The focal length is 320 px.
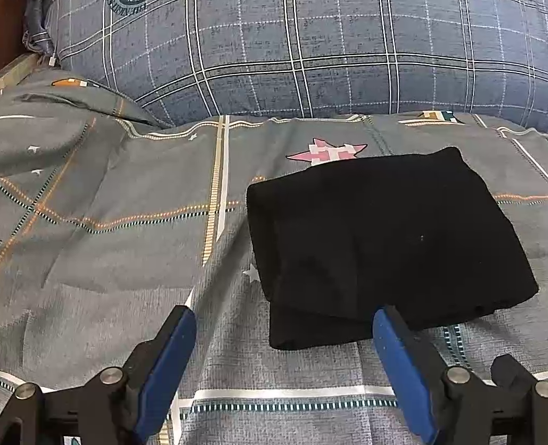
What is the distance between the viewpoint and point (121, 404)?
6.4 centimetres

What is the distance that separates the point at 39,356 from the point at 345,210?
11.18 inches

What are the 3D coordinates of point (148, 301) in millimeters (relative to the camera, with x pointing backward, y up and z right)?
(-246, -65, -105)

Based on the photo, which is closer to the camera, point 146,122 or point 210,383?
point 210,383

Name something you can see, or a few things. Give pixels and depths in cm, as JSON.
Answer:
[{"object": "large blue plaid pillow", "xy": [329, 11], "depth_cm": 41.4}, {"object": "grey patterned bedspread", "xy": [78, 240], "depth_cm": 30.2}, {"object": "black pants", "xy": [384, 240], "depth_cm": 19.2}]

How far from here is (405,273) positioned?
176 mm

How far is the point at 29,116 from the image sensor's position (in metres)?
0.337

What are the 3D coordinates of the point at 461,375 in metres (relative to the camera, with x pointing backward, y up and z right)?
(-0.067, -0.041, 0.050)

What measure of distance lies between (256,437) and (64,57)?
629 millimetres

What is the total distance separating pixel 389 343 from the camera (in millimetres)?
92

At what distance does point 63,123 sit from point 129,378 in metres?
0.404

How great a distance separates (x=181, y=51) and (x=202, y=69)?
0.156 feet

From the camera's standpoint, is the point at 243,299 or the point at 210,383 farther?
the point at 243,299

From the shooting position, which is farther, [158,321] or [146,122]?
[146,122]

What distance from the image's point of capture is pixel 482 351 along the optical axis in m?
0.192

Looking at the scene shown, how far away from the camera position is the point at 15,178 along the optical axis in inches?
10.72

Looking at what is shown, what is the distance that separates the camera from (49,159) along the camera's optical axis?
1.033 ft

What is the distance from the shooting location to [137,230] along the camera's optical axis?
1.027 ft
